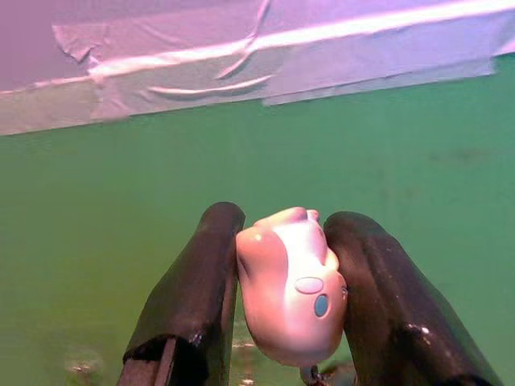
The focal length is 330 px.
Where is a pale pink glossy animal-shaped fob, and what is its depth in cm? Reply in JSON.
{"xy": [290, 301], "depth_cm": 7.0}
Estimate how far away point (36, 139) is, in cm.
16.3
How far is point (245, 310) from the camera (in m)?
0.08
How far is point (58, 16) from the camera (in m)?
0.15
